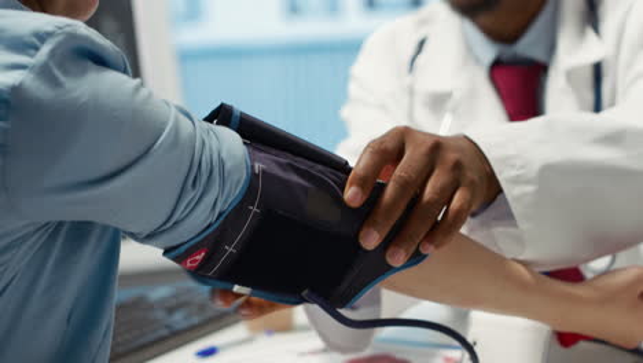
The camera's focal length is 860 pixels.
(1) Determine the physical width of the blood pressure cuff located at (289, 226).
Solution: 12.6 centimetres.
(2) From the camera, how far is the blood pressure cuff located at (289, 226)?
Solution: 62.8 centimetres.
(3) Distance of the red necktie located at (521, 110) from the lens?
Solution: 96.2 centimetres.
